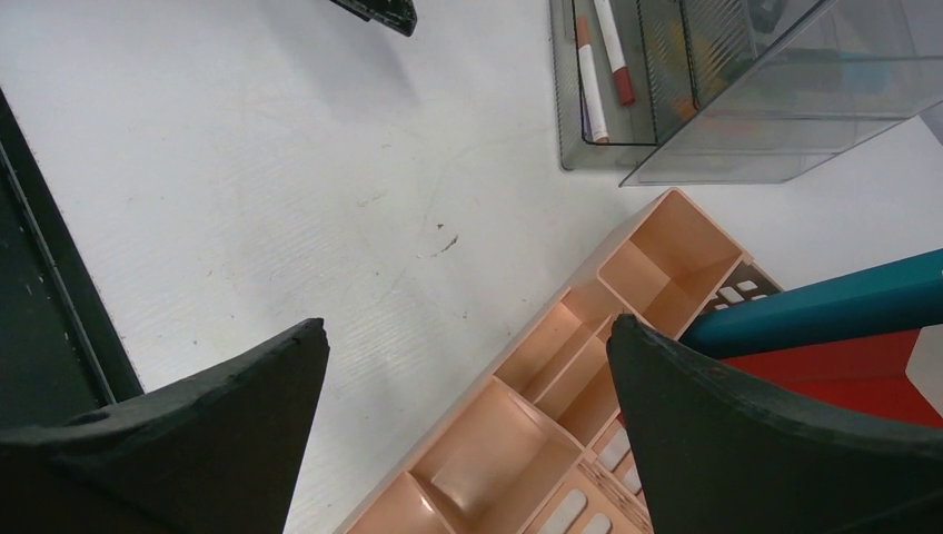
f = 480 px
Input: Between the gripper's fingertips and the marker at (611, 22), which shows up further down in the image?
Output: The gripper's fingertips
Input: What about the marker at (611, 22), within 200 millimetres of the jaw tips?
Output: No
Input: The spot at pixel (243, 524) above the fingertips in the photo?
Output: No
